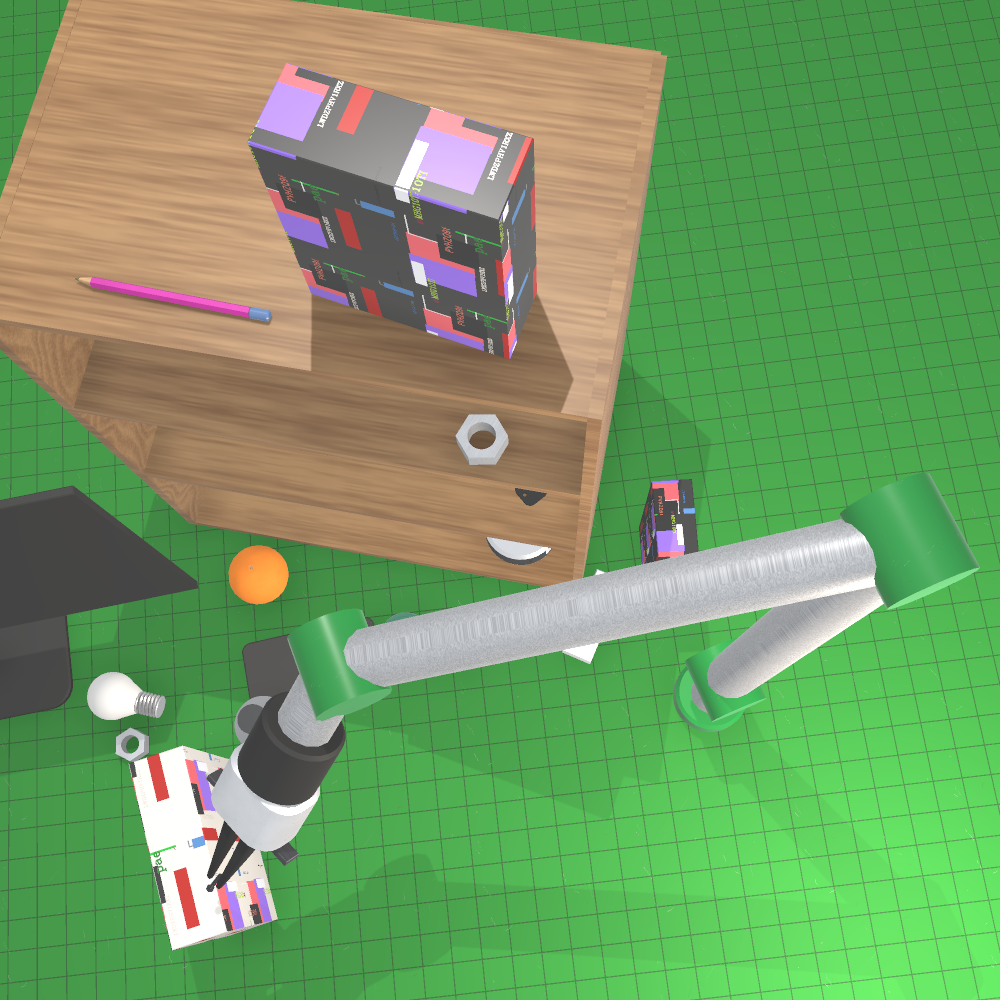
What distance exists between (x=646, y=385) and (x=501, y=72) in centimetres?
60.2

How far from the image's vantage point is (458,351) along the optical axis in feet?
2.780

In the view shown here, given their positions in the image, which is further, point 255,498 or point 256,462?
point 255,498

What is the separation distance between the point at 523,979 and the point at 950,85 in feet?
4.026

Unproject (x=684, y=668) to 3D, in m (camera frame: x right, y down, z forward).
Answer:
(0.205, 0.187, 1.325)

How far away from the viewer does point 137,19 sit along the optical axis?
0.938m

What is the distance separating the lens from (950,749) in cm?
131.9

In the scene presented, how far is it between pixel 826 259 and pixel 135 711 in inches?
38.99

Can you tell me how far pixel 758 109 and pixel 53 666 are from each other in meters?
1.119

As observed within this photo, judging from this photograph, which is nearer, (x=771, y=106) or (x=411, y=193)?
(x=411, y=193)

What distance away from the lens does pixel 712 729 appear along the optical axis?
1.305m

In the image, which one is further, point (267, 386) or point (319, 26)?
point (267, 386)

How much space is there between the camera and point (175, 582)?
1.267 m

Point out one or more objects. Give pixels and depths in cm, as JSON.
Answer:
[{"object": "bulb", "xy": [121, 698], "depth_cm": 132.4}, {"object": "nut", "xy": [476, 426], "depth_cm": 101.9}]

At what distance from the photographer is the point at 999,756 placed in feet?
4.315

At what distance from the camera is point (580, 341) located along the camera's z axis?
33.30 inches

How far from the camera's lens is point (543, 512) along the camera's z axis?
120.6 cm

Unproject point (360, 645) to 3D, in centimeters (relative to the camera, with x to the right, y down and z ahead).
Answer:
(-10.3, 10.7, 87.9)
